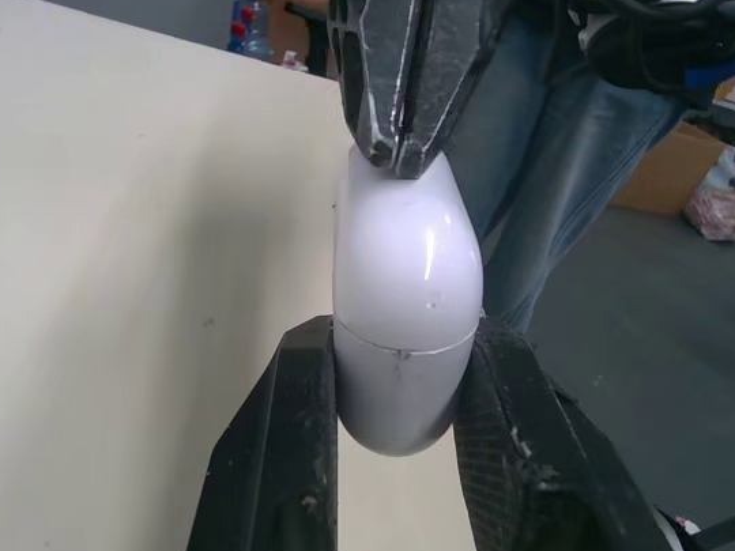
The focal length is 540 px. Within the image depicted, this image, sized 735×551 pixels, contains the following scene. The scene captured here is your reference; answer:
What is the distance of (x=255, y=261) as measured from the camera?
225mm

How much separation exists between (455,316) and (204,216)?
195 mm

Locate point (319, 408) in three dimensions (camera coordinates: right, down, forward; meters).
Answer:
(-0.006, 0.016, 0.064)

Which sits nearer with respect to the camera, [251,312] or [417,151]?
[417,151]

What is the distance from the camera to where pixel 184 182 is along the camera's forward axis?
0.850 ft

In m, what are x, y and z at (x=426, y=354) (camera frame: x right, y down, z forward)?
(0.008, 0.010, 0.069)

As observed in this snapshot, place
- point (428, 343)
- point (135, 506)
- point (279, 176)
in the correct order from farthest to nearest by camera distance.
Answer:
point (279, 176) → point (135, 506) → point (428, 343)

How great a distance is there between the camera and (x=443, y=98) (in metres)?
0.070

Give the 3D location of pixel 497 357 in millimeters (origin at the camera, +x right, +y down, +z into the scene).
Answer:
(17, 11, 72)

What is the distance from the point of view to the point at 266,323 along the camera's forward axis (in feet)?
0.652

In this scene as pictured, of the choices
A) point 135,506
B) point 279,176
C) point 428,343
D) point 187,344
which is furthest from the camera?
point 279,176

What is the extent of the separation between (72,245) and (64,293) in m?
0.028

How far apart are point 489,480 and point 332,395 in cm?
2.2

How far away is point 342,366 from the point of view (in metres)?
0.074

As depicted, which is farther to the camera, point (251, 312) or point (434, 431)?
point (251, 312)

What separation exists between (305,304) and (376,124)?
15.1 centimetres

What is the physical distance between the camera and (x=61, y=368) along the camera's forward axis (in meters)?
0.156

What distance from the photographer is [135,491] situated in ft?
0.435

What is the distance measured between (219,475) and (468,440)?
1.32 inches

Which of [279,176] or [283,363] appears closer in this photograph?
[283,363]

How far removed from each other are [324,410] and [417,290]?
18 mm

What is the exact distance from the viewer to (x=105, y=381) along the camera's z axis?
0.513 feet

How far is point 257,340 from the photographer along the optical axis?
0.625ft
